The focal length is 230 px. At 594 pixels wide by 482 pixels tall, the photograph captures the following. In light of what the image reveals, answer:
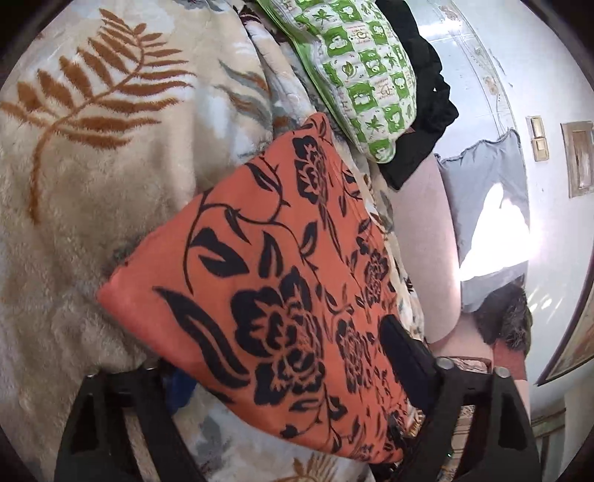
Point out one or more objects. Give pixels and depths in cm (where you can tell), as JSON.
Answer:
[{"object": "black garment", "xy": [427, 122], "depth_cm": 40.0}, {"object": "fern-print fleece blanket", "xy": [74, 178]}]

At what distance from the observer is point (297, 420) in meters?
0.097

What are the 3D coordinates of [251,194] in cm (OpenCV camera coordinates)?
(-2.4, -3.2, 11.6)

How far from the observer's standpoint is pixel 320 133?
0.689 feet

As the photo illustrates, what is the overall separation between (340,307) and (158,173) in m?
0.166

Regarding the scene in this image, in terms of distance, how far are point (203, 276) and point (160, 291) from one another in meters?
0.019

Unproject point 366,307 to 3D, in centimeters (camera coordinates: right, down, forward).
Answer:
(8.4, 6.2, 25.8)

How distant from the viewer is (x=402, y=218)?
499 mm

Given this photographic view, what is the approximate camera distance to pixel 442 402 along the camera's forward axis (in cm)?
5.2

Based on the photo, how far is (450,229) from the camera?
550 millimetres

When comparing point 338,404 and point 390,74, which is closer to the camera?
point 338,404

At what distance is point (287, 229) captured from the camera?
0.130m

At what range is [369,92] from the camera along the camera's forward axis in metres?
0.259

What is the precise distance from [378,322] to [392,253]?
0.280 m

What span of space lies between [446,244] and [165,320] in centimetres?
66.6

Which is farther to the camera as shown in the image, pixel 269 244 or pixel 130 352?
pixel 269 244

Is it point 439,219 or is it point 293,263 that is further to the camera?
point 439,219

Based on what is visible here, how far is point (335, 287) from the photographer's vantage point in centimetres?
18.2
